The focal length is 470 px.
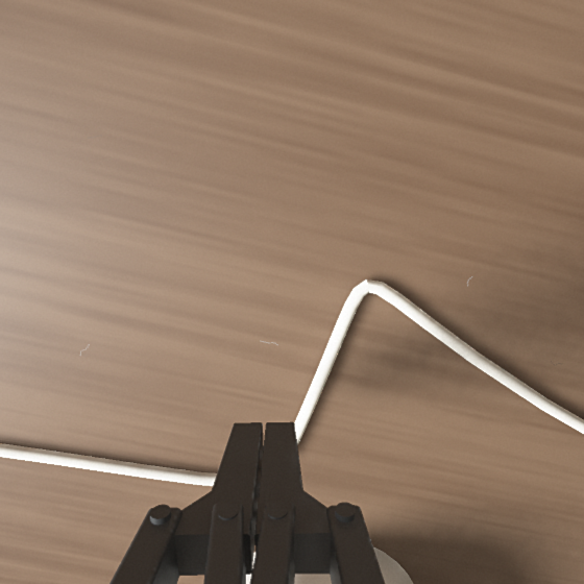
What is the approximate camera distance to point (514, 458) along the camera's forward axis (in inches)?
7.22

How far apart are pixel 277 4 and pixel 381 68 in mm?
36

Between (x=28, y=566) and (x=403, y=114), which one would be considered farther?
(x=28, y=566)

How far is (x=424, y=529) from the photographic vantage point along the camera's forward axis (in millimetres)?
192

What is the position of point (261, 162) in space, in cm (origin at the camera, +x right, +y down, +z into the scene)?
(-1.0, -4.2, 15.0)

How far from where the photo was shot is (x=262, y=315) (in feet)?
0.541

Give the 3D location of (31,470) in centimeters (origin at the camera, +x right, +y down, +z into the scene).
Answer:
(-10.1, 7.0, 18.2)

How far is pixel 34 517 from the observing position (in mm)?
188

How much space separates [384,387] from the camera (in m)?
0.174

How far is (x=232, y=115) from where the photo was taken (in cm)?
14.6

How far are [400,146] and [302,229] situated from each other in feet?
0.135

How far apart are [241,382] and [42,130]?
0.106 meters

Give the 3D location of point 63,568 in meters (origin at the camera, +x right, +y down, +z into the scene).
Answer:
(-0.096, 0.116, 0.196)

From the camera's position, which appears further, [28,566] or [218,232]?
[28,566]

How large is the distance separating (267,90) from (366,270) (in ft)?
0.218

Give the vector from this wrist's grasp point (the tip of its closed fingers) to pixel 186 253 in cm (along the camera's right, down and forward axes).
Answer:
(-2.7, -5.8, 1.3)

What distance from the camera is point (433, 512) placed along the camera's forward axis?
0.190 meters

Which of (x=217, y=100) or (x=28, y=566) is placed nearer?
(x=217, y=100)

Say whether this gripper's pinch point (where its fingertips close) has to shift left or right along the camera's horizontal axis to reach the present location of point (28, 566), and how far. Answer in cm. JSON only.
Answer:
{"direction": "left", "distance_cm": 10.2}

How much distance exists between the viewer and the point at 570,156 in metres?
0.151

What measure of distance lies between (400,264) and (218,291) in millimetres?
64

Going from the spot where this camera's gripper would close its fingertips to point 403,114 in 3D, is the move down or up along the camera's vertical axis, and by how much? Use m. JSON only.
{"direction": "up", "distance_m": 0.101}

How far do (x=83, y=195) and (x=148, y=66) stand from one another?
46mm

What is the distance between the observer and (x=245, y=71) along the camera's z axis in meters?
0.143

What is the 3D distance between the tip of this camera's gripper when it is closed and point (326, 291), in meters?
0.053
